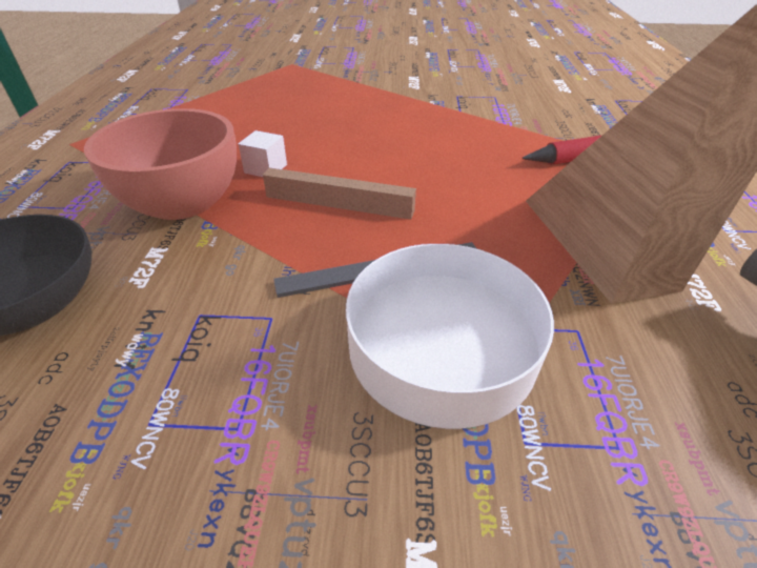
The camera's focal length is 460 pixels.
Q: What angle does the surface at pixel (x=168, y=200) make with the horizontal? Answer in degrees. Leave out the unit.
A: 72
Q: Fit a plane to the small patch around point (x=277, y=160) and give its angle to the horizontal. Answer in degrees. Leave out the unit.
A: 90
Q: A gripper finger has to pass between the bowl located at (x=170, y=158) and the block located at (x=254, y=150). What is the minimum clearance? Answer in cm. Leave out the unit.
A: 1.2
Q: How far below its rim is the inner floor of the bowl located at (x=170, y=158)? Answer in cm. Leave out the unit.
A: 4.8
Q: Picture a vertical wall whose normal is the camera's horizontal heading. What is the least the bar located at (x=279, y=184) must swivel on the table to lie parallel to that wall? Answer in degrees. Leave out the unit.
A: 15
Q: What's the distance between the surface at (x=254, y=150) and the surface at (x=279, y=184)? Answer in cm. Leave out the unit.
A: 4.3
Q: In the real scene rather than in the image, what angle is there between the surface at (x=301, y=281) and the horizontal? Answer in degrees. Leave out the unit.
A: 0
